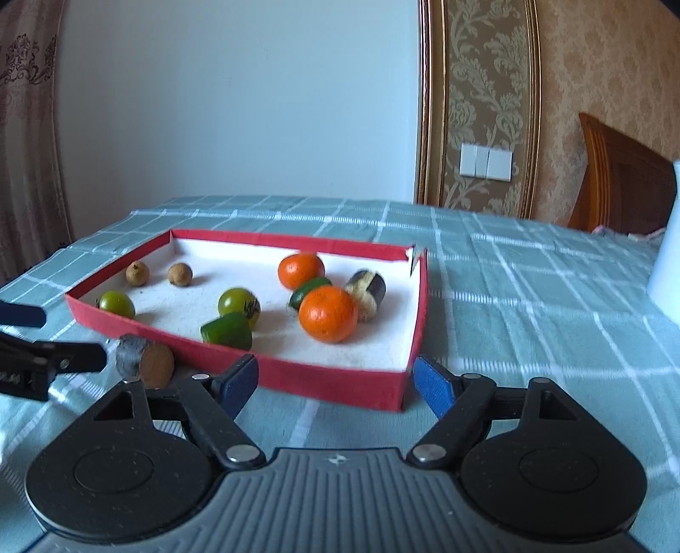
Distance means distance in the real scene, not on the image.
point <327, 346> to point <238, 61> straight line: 34.6 inches.
point <525, 329> to point <346, 386> straight line: 7.3 inches.
point <391, 410> to point <90, 319> straight line: 10.2 inches.
point <346, 386> observed depth: 6.8 inches.
